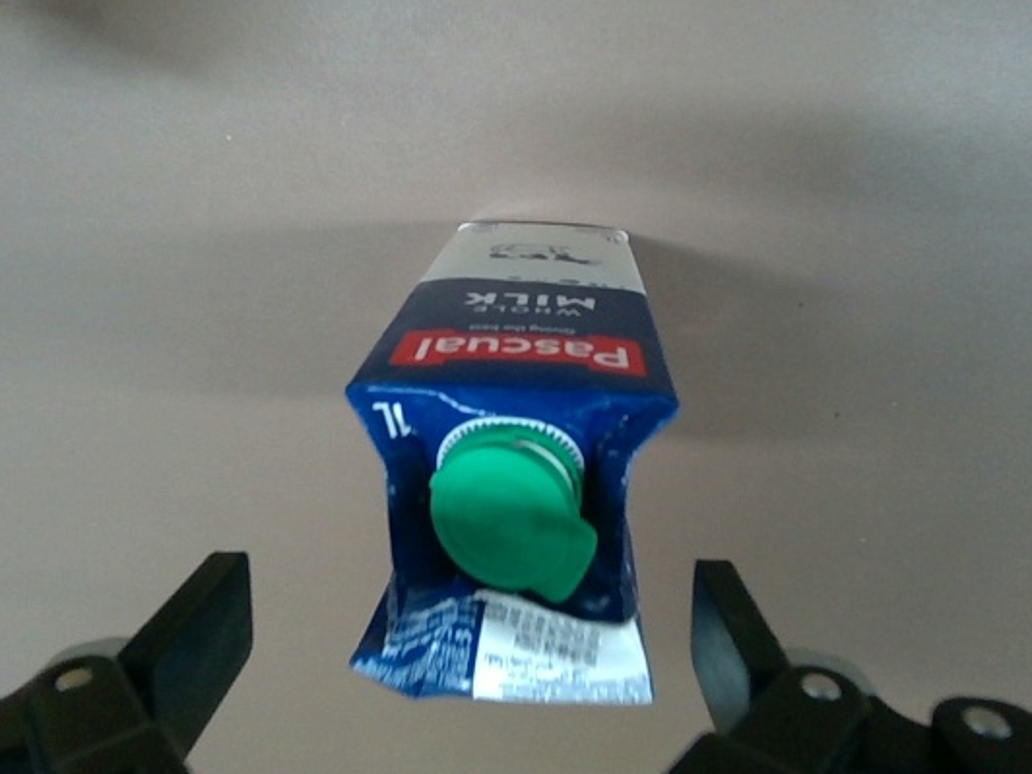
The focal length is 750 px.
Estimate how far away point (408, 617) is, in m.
0.16
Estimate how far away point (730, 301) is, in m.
0.34
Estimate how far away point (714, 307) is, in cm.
34.0
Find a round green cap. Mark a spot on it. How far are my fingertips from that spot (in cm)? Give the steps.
Where the fingertips would meet: at (472, 601), depth ≈ 16.4 cm
Round green cap: at (511, 509), depth ≈ 14.6 cm
Forward = object depth − fingertip depth = 14.6 − 16.4 = -1.8 cm
Right of the fingertips ≈ 0.9 cm
Down from the fingertips ≈ -2.5 cm
Straight-line distance = √(forward² + right² + down²) = √((-1.8)² + 0.9² + (-2.5)²) = 3.2 cm
